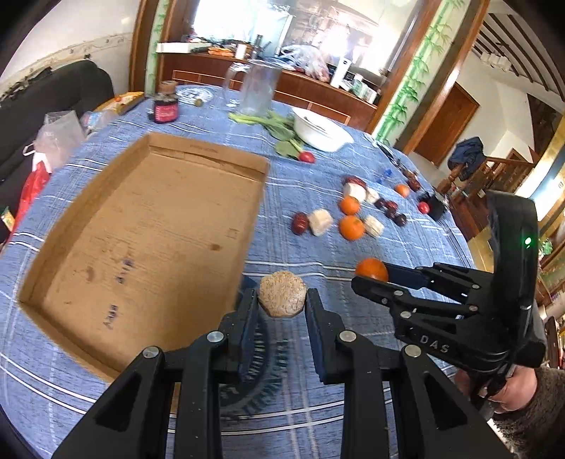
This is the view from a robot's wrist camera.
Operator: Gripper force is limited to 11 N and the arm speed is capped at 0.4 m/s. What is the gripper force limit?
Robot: The gripper force limit is 11 N.
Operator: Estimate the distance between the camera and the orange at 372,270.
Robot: 179 mm
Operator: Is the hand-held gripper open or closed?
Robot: Closed on an orange ball-like item
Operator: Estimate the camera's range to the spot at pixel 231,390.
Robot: 144 mm
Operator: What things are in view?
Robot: Tray, pitcher, jar, white bowl, greens, small fruits, robot grippers
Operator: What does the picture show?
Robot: A table with a patterned blue and white cloth holds a large empty brown tray, scattered fruit-like items, a white bowl and a pitcher, while black grippers hold two round items.
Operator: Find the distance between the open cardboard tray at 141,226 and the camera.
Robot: 207 mm
